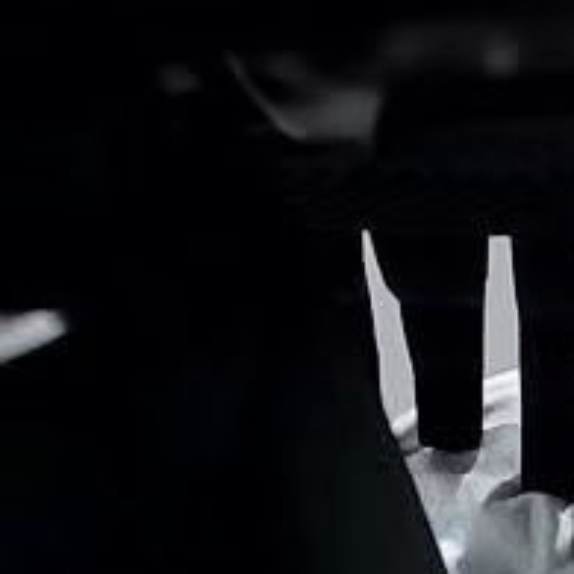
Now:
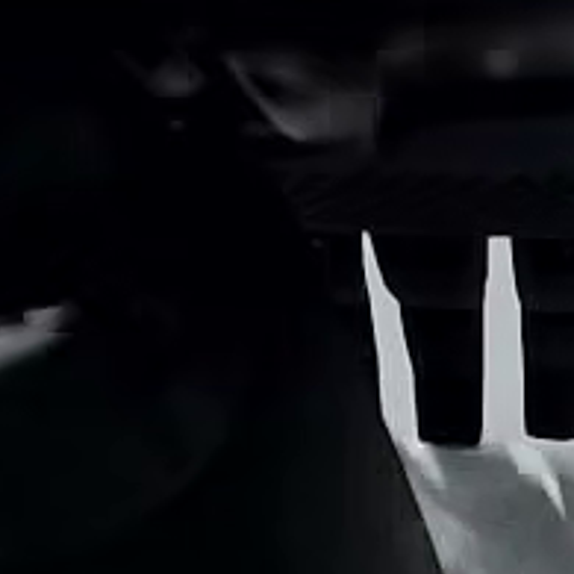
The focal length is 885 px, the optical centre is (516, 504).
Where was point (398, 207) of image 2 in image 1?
on the gripper
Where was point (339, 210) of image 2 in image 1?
on the gripper
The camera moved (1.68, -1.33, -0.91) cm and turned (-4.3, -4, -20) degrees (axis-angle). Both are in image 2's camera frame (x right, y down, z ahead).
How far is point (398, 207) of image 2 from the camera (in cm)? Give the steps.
Match in image 1: it moves with the camera, so can't triangulate
Depth ≈ 6.2 cm
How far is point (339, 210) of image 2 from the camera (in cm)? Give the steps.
Match in image 1: it moves with the camera, so can't triangulate
Depth ≈ 6.3 cm
